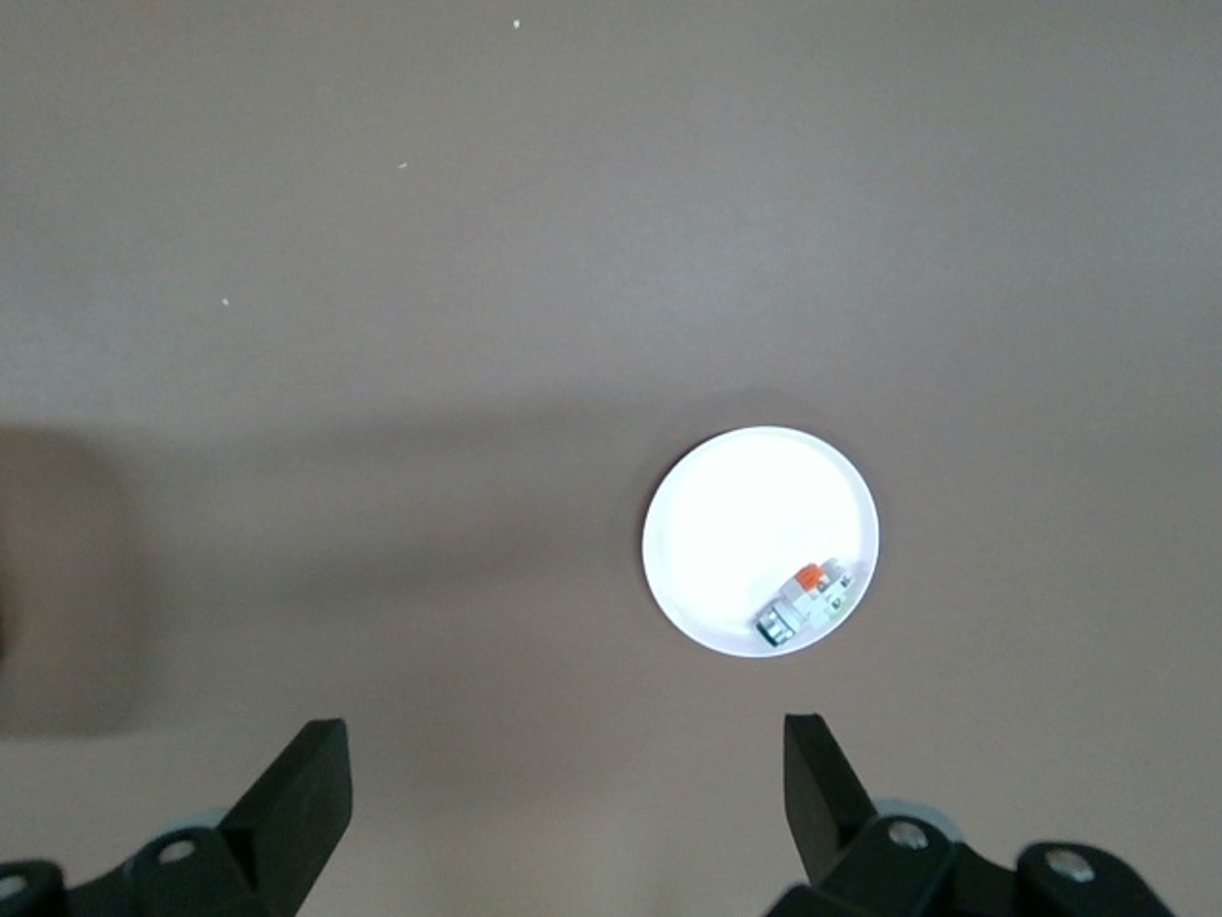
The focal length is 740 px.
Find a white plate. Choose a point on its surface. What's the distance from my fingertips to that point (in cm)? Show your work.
Where the fingertips would meet: at (566, 730), depth ≈ 16.4 cm
White plate: at (760, 501), depth ≈ 58.2 cm
Forward = object depth − fingertip depth = 58.2 − 16.4 = 41.8 cm
Right of the fingertips ≈ 12.5 cm
Down from the fingertips ≈ -2.8 cm
Distance = √(forward² + right² + down²) = √(41.8² + 12.5² + (-2.8)²) = 43.7 cm
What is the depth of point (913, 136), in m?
0.544
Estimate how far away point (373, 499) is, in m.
0.576
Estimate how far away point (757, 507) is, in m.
0.583
